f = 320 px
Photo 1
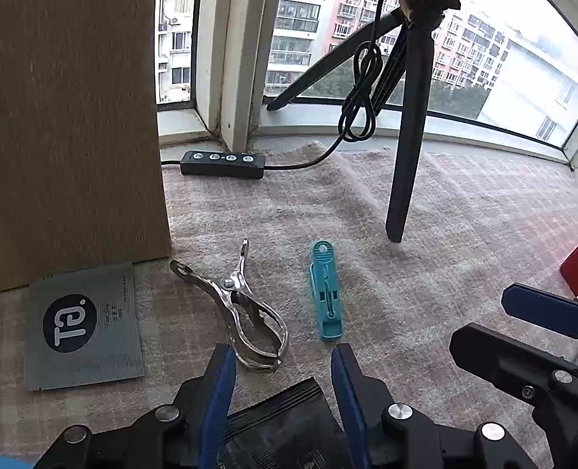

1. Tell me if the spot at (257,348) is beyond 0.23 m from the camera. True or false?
false
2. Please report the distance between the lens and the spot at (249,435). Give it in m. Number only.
0.122
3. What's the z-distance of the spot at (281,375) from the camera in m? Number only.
0.153
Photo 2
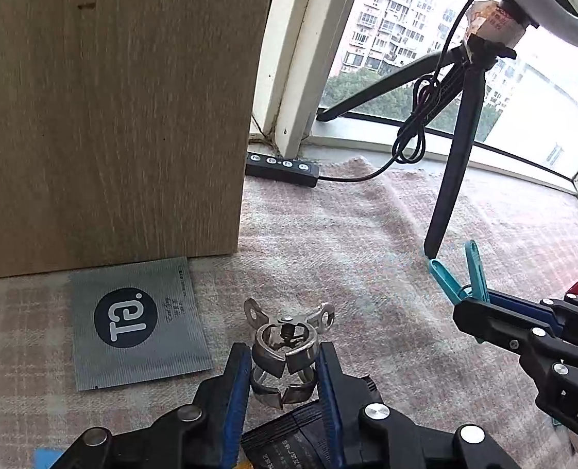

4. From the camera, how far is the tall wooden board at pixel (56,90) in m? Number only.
0.125
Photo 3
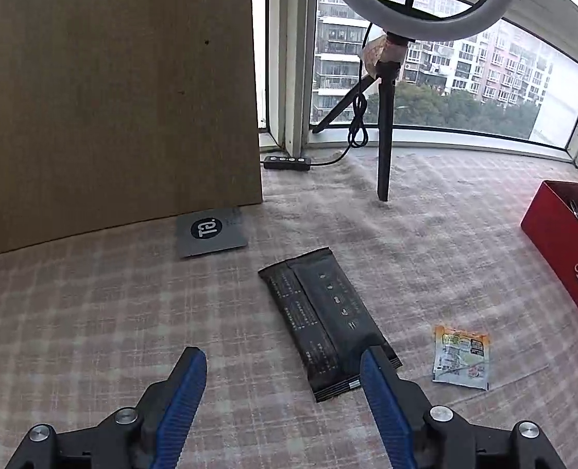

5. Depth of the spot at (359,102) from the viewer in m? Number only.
0.398
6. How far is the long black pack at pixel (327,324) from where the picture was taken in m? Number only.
0.263
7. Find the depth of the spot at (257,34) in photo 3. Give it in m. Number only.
0.409
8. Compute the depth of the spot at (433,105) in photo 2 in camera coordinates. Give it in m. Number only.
0.243
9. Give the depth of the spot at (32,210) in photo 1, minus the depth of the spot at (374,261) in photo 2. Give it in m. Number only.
-0.116
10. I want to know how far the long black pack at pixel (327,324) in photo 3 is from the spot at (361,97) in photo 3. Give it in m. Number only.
0.301
